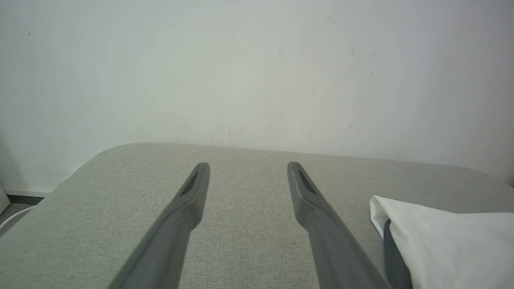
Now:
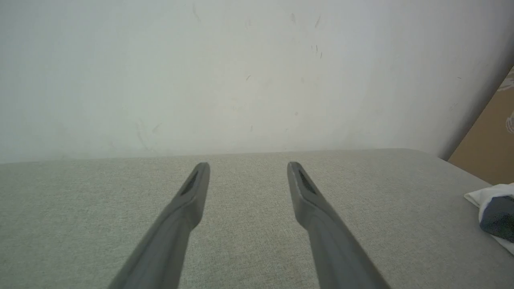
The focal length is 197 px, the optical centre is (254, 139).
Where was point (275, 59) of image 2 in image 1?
[335, 82]
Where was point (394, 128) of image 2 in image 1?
[451, 149]
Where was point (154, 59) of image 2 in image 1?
[248, 82]
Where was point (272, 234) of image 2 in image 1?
[326, 196]
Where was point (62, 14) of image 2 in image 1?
[199, 53]
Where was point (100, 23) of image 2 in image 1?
[220, 59]
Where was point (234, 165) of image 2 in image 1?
[299, 158]
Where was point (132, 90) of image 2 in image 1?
[231, 101]
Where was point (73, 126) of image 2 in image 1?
[190, 123]
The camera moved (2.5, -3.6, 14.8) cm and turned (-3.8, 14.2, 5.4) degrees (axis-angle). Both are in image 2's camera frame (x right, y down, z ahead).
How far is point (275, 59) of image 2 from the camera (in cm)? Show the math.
Same point in image 1: (335, 82)
Lens distortion: small
With the camera's turn undone = (335, 82) rotated by (3.8, -14.2, -5.4) degrees = (277, 67)
Disparity in y = 67 - 59 = 8 px, too small to triangulate
Depth: about 45.0 cm
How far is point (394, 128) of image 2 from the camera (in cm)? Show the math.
Same point in image 1: (451, 149)
Lens distortion: too large to triangulate
Depth: about 72.7 cm
